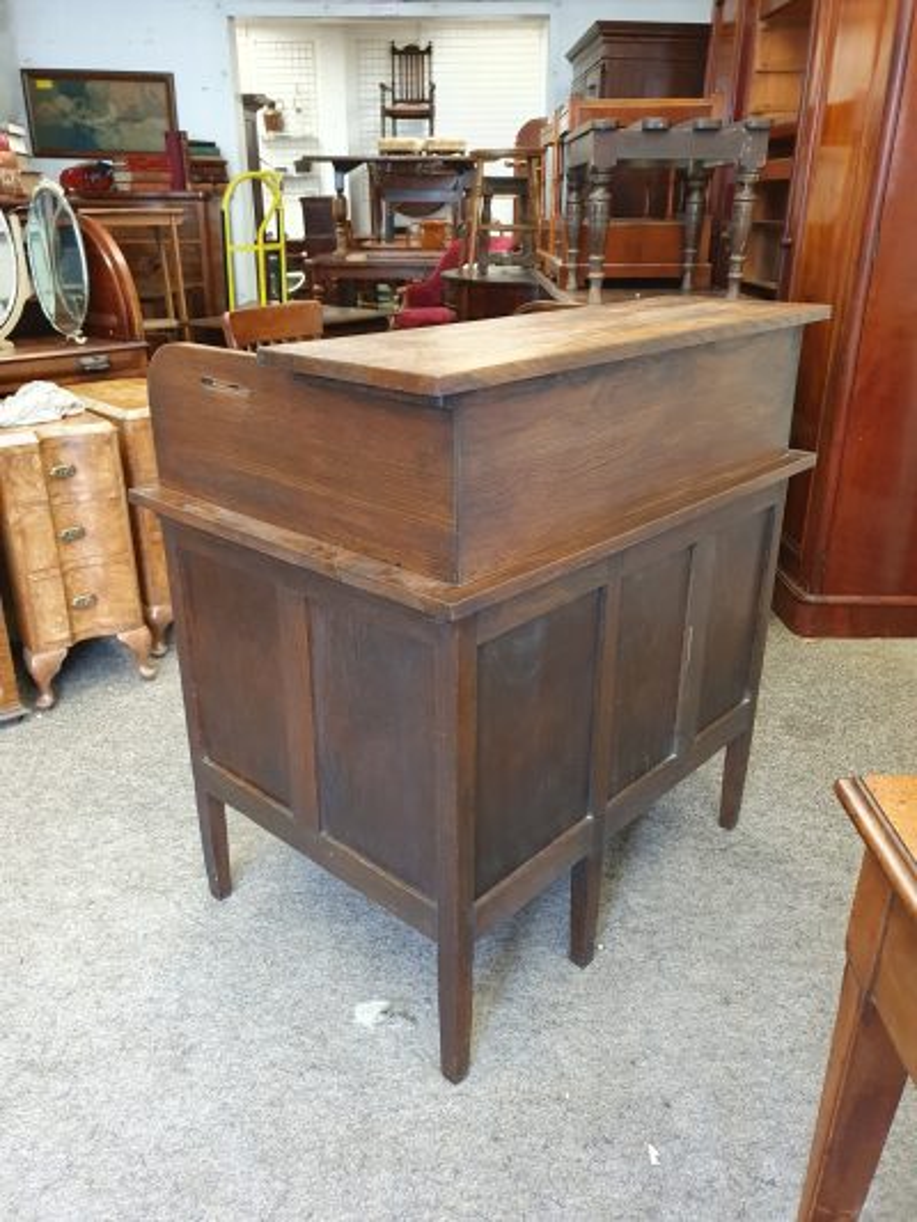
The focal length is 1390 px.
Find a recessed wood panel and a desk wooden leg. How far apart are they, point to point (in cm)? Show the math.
Recessed wood panel: at (533, 737), depth ~ 230.9 cm
Desk wooden leg: at (457, 840), depth ~ 218.7 cm
Gap in the image plane ~ 19.7 cm
Depth gap = 230.9 - 218.7 = 12.2 cm
Distance = sqrt(gap in the image plane**2 + depth gap**2) = sqrt(19.7**2 + 12.2**2) = 23.2 cm
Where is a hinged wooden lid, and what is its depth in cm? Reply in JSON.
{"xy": [530, 342], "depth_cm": 217.3}
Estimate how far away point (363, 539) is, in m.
2.144
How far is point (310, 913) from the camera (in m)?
2.840
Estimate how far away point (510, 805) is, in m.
2.308
